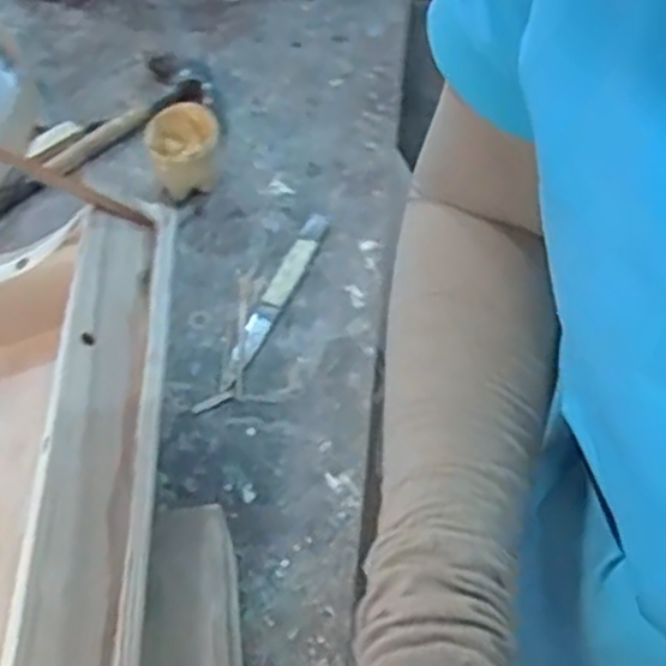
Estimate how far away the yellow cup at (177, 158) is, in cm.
69.5
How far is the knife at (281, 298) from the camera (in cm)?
62.7
